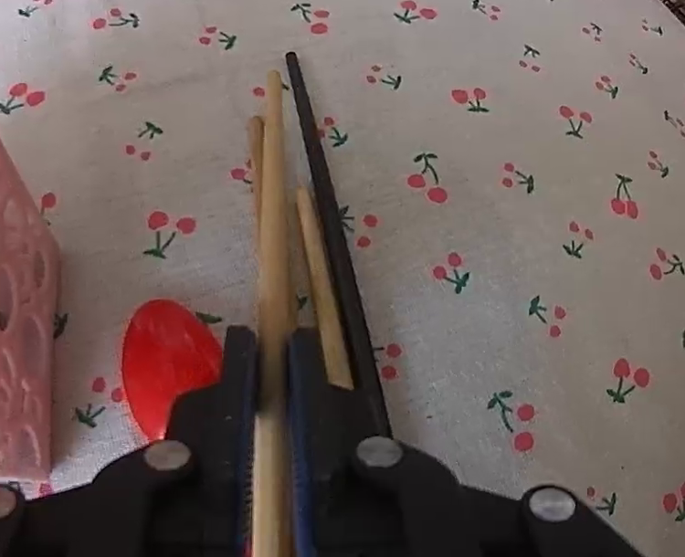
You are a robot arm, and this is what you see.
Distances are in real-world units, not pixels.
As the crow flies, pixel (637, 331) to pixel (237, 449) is 13.5 centimeters.
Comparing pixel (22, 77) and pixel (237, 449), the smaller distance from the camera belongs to pixel (237, 449).
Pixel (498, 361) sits 15.2 centimeters from the camera.
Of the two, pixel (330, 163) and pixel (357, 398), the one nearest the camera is pixel (357, 398).
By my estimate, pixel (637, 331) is 16.1 centimeters from the camera.
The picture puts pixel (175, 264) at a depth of 14.8 centimeters.
